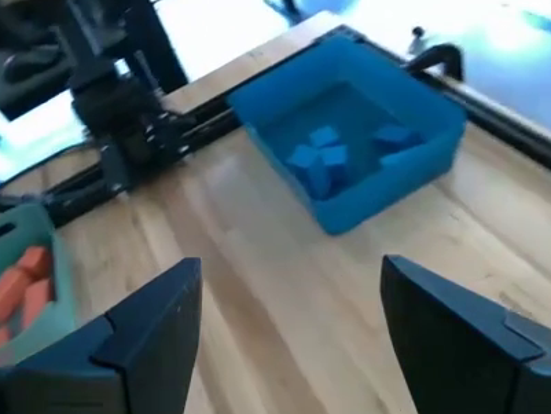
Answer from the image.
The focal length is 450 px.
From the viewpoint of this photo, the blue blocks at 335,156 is 51.6 cm away.
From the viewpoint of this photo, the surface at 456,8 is 222.5 cm away.
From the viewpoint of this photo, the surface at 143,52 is 91.6 cm away.
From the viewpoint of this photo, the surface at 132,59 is 90.8 cm away.
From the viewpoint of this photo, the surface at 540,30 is 193.5 cm away.
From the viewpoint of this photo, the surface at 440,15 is 222.6 cm away.
